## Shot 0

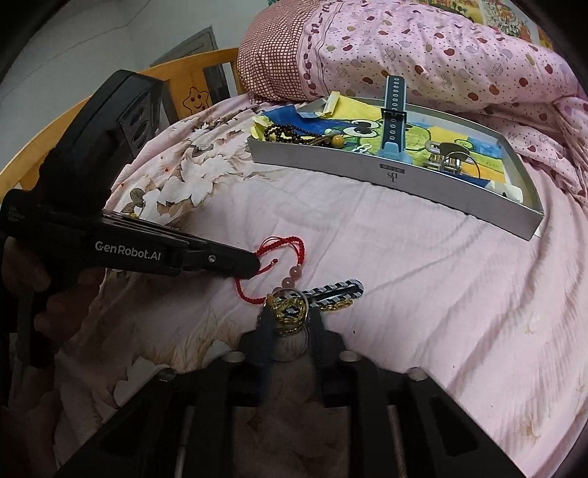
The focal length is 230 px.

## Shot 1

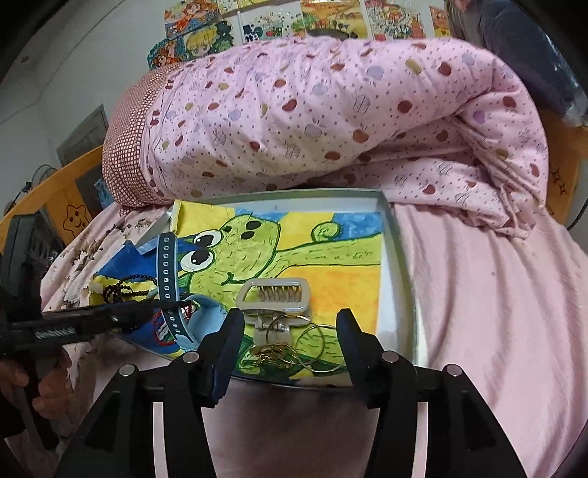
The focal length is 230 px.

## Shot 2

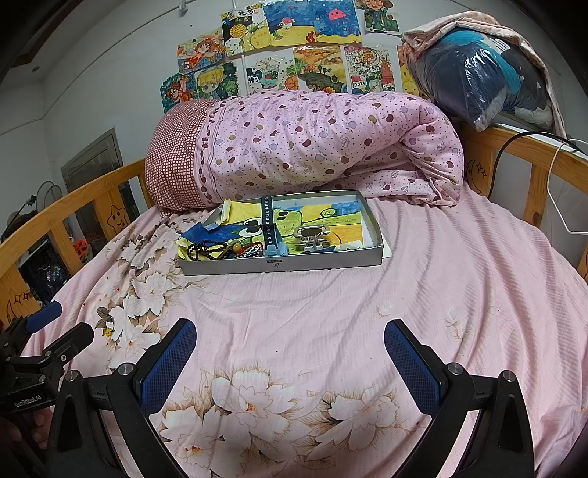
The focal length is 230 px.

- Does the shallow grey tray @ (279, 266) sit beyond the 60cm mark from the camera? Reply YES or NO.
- NO
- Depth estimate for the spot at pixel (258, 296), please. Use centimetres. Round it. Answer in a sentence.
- The depth of the spot at pixel (258, 296) is 31cm.
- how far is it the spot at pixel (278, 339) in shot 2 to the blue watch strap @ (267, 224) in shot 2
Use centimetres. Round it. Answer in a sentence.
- Taking depth into account, the spot at pixel (278, 339) in shot 2 and the blue watch strap @ (267, 224) in shot 2 are 17cm apart.
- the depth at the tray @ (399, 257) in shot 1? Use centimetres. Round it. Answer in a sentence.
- From where the picture was taken, the tray @ (399, 257) in shot 1 is about 20cm away.
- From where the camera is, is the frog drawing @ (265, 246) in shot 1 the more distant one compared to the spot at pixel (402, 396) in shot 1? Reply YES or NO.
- YES
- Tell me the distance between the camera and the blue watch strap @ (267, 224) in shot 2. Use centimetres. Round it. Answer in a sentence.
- From the lens, the blue watch strap @ (267, 224) in shot 2 is about 33cm away.
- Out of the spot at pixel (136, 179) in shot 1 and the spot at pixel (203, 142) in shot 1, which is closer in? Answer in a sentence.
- Of the spot at pixel (136, 179) in shot 1 and the spot at pixel (203, 142) in shot 1, the shallower in depth is the spot at pixel (203, 142) in shot 1.
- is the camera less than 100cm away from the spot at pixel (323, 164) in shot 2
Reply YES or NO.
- YES
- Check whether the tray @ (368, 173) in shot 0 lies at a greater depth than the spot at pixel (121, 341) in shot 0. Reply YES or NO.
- YES
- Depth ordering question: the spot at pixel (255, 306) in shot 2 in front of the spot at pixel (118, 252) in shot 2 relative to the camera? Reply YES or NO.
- YES
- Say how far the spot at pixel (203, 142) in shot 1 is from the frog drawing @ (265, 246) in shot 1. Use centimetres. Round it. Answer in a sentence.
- A string stretched from the spot at pixel (203, 142) in shot 1 to the frog drawing @ (265, 246) in shot 1 would measure 18cm.
